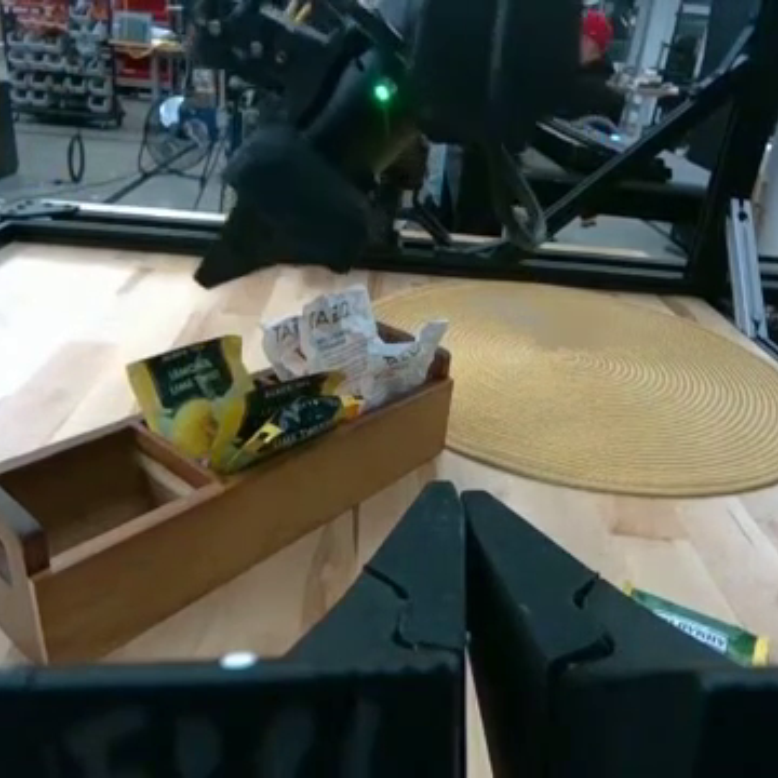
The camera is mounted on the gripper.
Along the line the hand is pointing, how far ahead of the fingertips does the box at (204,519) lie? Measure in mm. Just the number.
138

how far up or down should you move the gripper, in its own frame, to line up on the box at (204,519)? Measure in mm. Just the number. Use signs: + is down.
80

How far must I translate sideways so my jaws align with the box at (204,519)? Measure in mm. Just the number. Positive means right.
-87

